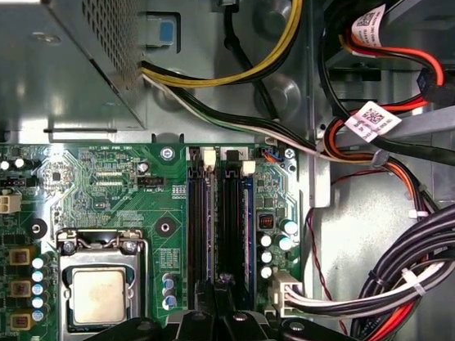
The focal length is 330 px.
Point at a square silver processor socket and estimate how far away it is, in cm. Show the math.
Position in the image: (99, 287)
Edges: (98, 267), (98, 324)
Size in the image = 324 - 267 = 57 px
Real size ≈ 3.3 cm
Distance = focal length · real size / size in the image = 330 · 3.3 / 57 = 19.1 cm
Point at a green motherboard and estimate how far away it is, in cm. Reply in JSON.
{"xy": [42, 226], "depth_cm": 18.9}
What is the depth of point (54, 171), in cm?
19.0
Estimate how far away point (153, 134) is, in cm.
20.1
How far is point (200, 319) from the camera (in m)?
0.102
